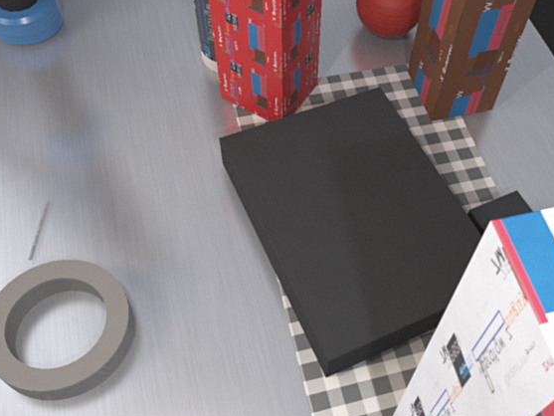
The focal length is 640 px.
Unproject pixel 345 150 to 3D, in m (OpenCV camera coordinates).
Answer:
(0.063, -0.052, 0.586)

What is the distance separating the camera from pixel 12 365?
0.502 m

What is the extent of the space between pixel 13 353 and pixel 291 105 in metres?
0.332

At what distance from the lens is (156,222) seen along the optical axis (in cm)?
59.7

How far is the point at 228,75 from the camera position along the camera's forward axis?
25.09 inches

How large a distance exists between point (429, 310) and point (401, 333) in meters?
0.029

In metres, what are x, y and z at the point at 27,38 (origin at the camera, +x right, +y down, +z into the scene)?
(-0.261, -0.179, 0.710)

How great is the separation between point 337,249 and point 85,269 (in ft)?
0.682

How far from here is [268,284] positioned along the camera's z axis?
561 millimetres

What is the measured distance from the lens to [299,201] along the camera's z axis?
55.6 cm

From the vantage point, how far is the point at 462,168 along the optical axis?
62.3 centimetres

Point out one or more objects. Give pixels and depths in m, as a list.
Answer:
- box (352, 224): 0.543 m

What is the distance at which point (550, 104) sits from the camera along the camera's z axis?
2.202ft

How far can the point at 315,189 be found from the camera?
1.847ft

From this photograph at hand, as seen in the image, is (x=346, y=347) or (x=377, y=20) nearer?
(x=346, y=347)

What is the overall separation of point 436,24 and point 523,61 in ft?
0.563
